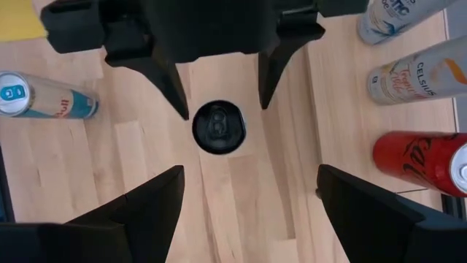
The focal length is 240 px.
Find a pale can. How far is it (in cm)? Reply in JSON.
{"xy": [424, 77], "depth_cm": 23.6}
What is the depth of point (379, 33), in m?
0.30
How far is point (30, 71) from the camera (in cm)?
39.0
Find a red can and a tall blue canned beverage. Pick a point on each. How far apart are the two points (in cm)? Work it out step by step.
Red can: at (422, 157), depth ≈ 25.0 cm
Tall blue canned beverage: at (36, 97), depth ≈ 26.3 cm
Offset in the image plane ≈ 42.9 cm
Depth offset = 26.3 − 25.0 = 1.3 cm
Distance = √(offset in the image plane² + depth offset²) = √(42.9² + 1.3²) = 42.9 cm
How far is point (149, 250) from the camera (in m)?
0.07
